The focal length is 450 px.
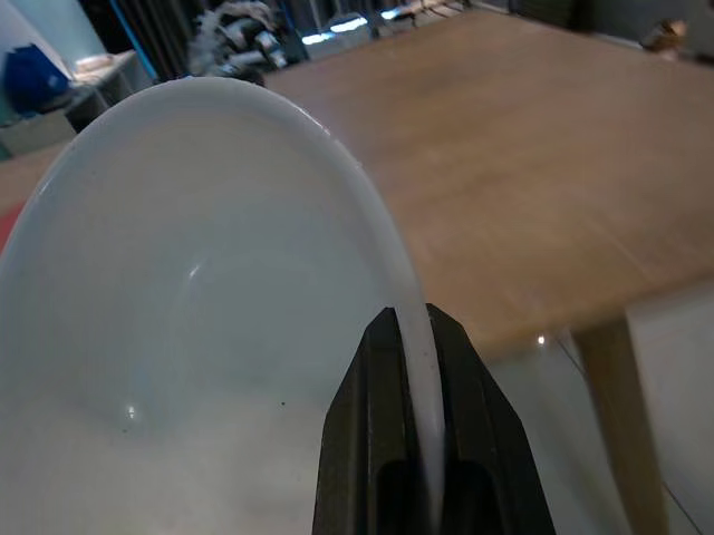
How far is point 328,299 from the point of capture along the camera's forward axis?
0.118 m

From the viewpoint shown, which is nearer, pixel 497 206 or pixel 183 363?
pixel 183 363

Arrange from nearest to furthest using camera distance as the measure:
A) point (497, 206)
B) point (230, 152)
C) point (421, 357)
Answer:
point (421, 357) < point (230, 152) < point (497, 206)

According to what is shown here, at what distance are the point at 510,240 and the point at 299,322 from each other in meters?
0.185

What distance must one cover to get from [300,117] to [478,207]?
235 millimetres

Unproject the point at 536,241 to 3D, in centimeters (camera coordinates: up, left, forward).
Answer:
(1.4, -10.5, 26.6)

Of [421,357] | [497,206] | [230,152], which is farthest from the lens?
[497,206]

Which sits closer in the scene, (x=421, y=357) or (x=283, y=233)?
(x=421, y=357)

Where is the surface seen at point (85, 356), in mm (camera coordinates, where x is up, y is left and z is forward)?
(-28, 84, 142)

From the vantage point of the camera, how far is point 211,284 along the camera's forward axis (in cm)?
14.1

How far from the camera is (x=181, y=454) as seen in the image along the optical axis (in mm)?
137

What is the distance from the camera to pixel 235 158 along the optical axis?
11.9cm

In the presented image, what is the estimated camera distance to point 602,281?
23.4 cm

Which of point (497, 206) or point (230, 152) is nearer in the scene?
point (230, 152)

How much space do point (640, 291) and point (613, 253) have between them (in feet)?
0.089

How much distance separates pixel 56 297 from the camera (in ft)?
0.454

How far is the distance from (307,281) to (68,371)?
0.082m

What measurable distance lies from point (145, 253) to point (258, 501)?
0.081 metres

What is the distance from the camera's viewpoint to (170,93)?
0.109m

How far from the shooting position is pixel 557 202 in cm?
28.4

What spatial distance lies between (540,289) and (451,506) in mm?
196

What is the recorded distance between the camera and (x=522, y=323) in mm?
230

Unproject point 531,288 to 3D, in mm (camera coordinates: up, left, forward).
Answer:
(-12, -93, 243)
